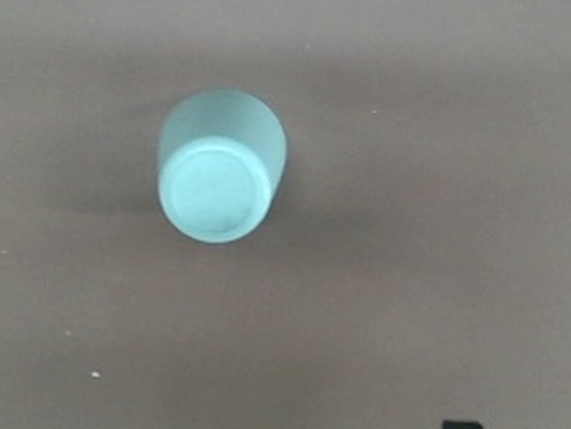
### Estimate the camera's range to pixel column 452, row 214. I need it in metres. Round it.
0.50 m

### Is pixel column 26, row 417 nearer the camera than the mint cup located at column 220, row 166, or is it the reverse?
the mint cup located at column 220, row 166

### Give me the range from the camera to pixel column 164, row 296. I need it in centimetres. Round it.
52 cm

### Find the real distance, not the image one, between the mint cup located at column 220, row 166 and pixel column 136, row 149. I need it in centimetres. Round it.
10 cm

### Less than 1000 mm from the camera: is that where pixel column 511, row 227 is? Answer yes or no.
yes

